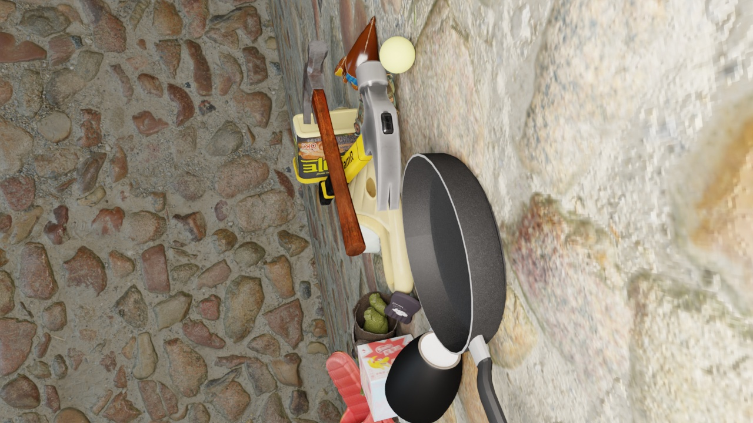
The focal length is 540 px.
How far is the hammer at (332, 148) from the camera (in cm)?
71.4
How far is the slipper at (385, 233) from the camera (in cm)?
81.7
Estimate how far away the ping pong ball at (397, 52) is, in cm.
60.6
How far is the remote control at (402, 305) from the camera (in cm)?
82.1
